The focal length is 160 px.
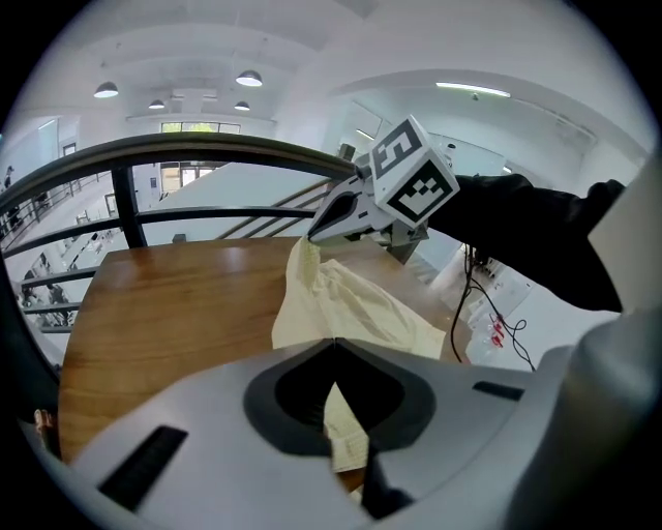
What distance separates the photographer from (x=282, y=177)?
70.31 inches

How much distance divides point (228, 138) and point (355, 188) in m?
0.401

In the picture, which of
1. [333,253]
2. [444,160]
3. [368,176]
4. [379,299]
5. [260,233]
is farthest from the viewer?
[260,233]

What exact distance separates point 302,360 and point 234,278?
1.033 ft

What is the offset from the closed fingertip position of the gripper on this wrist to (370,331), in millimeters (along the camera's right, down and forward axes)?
(75, 87, 190)

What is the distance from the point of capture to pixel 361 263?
1.717ft

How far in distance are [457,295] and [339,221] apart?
2.849 metres

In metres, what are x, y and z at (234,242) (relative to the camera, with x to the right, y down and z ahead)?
(-0.283, -0.062, 0.414)

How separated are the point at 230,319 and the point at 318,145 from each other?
320.9cm

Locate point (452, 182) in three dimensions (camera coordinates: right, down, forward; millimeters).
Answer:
(110, -73, 109)

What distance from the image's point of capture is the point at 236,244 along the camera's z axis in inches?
16.11

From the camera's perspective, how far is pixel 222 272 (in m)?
0.319

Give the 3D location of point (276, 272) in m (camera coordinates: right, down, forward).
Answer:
(-0.134, 0.023, 0.375)

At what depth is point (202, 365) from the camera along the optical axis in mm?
168

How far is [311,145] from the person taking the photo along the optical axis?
8.555 ft

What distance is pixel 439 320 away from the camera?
396 mm

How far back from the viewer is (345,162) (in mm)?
522

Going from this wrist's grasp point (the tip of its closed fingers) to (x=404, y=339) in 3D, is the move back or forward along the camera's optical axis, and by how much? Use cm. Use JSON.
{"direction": "forward", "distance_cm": 19.4}

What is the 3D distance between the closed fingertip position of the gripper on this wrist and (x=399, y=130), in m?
0.188

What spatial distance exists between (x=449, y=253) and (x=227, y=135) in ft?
10.845

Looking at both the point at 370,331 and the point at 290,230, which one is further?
the point at 290,230

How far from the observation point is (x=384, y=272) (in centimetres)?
51.7

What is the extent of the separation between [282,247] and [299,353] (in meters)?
0.415

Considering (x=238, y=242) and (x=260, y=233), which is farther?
(x=260, y=233)

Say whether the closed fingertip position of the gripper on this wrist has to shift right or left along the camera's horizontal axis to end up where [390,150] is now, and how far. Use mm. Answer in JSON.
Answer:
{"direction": "right", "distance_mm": 48}

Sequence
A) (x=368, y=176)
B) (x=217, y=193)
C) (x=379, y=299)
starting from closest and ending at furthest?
(x=368, y=176) < (x=379, y=299) < (x=217, y=193)

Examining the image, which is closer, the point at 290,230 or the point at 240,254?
the point at 240,254
